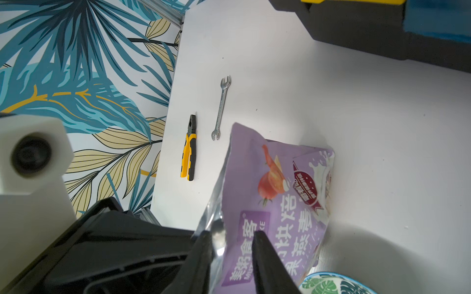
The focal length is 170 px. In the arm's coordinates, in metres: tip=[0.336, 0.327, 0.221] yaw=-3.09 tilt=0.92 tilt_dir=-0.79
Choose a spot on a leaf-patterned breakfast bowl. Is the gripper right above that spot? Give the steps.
Leaf-patterned breakfast bowl: pixel (321, 283)
Going straight down, the gripper lands at: (239, 236)
Error right in the image ~ -0.005 m (measured parallel to the ground, though from here the point appears right of the landing spot)
Error up in the image ~ -0.097 m
Image right, in the arm's axes = (cos(yaw), sin(yaw)) = (cos(-3.09), sin(-3.09)) = (-0.999, -0.052)
Image up, in the arm's axes = (-sin(yaw), cos(yaw)) = (0.052, -0.999)
Move = error right * image right + error up * image up = -0.005 * (-0.999, -0.052) + (-0.097) * (0.052, -0.999) = (0.000, 0.097) m
New position = tip + move = (0.336, 0.327) + (0.000, 0.097) = (0.336, 0.424) m
Length of the move = sqrt(0.000**2 + 0.097**2) = 0.097 m
Lined up (within 0.02 m)? 0.097 >= 0.02, so no
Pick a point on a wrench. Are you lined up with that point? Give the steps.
Wrench: pixel (224, 84)
Going straight down, the gripper lands at: (239, 236)
Error right in the image ~ -0.198 m
Error up in the image ~ 0.242 m
Image right, in the arm's axes = (cos(yaw), sin(yaw)) = (cos(-3.09), sin(-3.09)) = (-0.999, -0.052)
Image up, in the arm's axes = (-sin(yaw), cos(yaw)) = (0.052, -0.999)
Move = error right * image right + error up * image up = -0.198 * (-0.999, -0.052) + 0.242 * (0.052, -0.999) = (0.210, -0.231) m
New position = tip + move = (0.336, 0.327) + (0.210, -0.231) = (0.546, 0.096) m
Length of the move = sqrt(0.210**2 + (-0.231)**2) = 0.312 m
Lined up (within 0.02 m)? 0.312 >= 0.02, so no
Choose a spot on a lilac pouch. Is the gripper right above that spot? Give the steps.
Lilac pouch: pixel (270, 195)
Going straight down, the gripper lands at: (239, 236)
Error right in the image ~ 0.005 m
Error up in the image ~ 0.021 m
Image right, in the arm's axes = (cos(yaw), sin(yaw)) = (cos(-3.09), sin(-3.09)) = (-0.999, -0.052)
Image up, in the arm's axes = (-sin(yaw), cos(yaw)) = (0.052, -0.999)
Move = error right * image right + error up * image up = 0.005 * (-0.999, -0.052) + 0.021 * (0.052, -0.999) = (-0.004, -0.021) m
New position = tip + move = (0.336, 0.327) + (-0.004, -0.021) = (0.332, 0.306) m
Length of the move = sqrt((-0.004)**2 + (-0.021)**2) = 0.021 m
Lined up (within 0.02 m)? 0.021 >= 0.02, so no
